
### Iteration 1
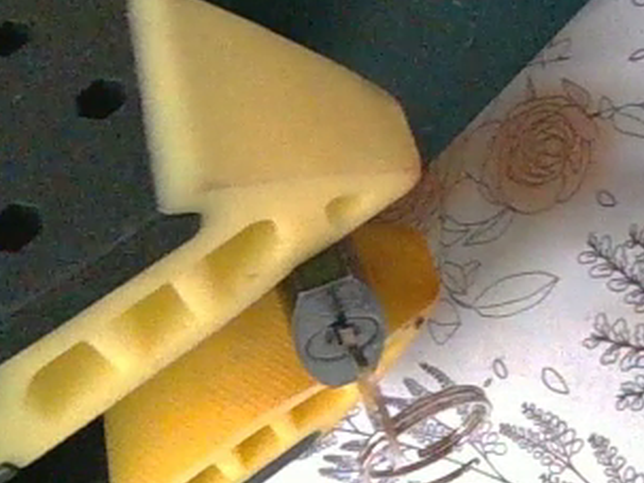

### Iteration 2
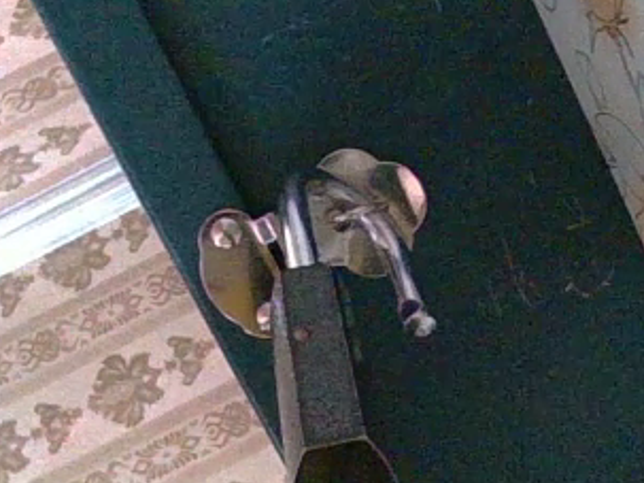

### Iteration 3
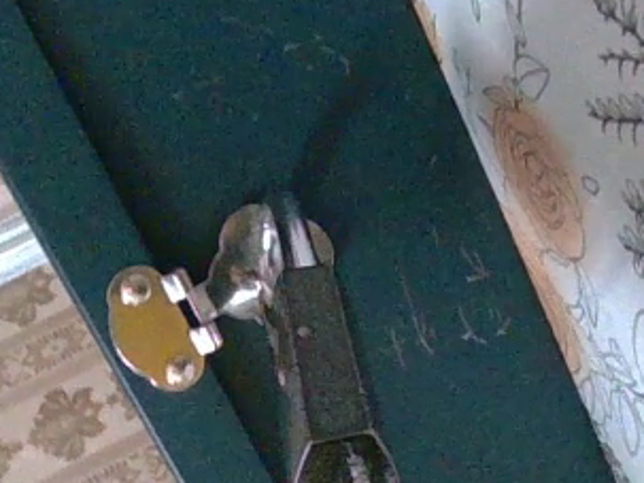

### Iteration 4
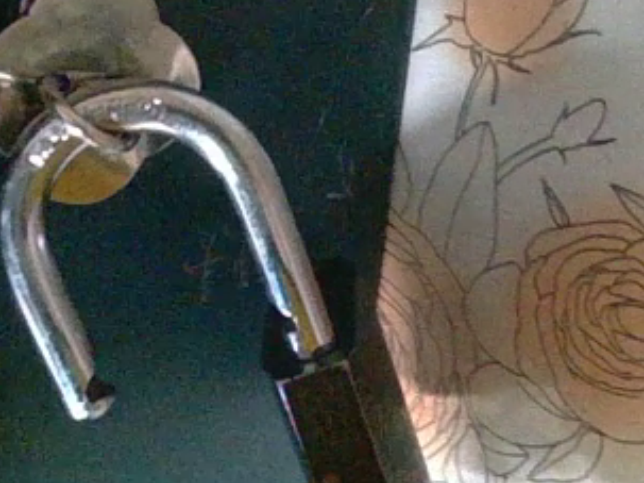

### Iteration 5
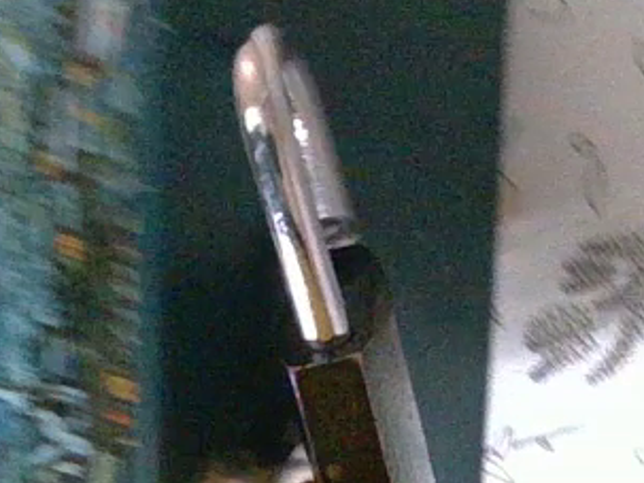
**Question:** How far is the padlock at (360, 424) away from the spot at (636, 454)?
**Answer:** around 0.066 meters

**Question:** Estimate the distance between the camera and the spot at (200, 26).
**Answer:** around 0.088 meters

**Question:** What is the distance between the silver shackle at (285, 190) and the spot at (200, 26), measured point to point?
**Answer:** around 0.020 meters

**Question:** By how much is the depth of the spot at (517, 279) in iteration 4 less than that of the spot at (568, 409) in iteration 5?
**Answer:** 0.036 meters

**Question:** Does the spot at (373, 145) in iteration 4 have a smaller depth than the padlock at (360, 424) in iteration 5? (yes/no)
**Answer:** no

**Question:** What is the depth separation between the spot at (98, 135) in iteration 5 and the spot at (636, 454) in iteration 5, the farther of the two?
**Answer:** around 0.038 meters

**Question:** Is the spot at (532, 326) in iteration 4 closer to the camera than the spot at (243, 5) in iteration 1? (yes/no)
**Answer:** yes

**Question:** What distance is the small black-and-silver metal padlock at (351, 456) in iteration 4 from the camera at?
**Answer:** around 0.085 meters

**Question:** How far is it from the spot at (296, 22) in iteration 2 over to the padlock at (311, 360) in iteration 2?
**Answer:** around 0.060 meters

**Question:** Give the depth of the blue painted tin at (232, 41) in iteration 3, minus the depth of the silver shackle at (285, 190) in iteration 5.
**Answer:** 0.054 meters

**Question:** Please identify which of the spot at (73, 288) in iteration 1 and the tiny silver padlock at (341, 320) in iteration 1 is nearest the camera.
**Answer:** the spot at (73, 288) in iteration 1

